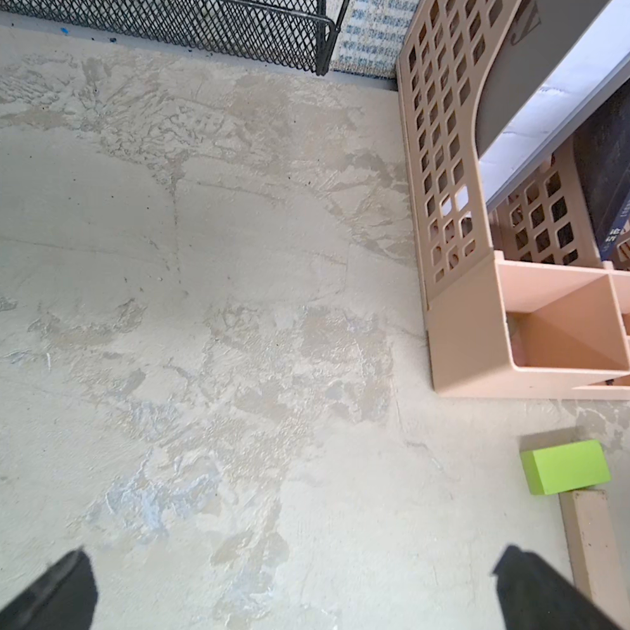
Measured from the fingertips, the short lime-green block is 28.7cm away.
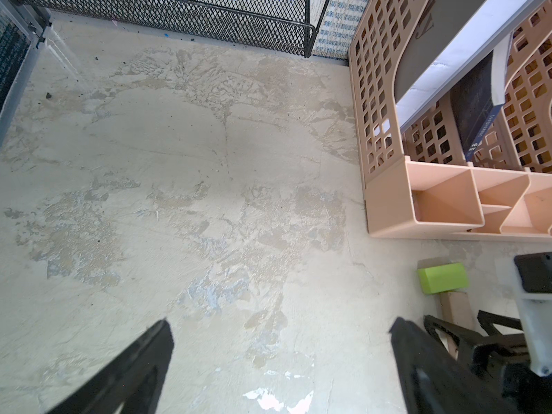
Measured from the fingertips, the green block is 29.2cm away.
